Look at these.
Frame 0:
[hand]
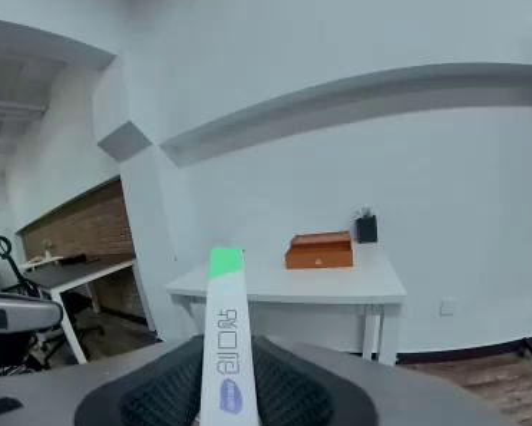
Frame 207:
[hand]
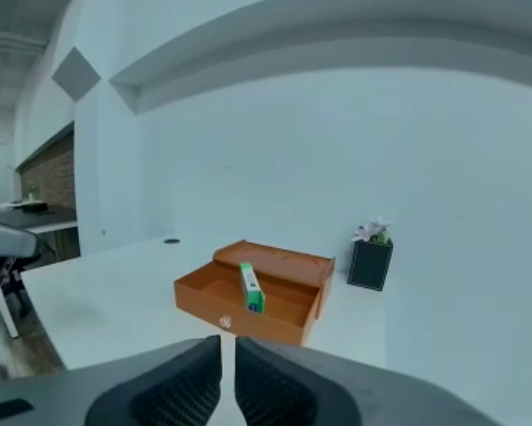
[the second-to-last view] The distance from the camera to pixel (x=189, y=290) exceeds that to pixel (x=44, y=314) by 24.7 inches.
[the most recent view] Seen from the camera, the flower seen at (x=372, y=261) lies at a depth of 21.2 inches.
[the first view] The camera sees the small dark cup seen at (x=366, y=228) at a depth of 42.1 inches.
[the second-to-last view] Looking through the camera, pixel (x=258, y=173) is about 50.6 inches away.
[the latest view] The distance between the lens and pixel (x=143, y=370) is 2.2 inches.
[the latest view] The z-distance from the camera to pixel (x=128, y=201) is 39.7 inches.
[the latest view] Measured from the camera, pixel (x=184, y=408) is 2.4 inches away.
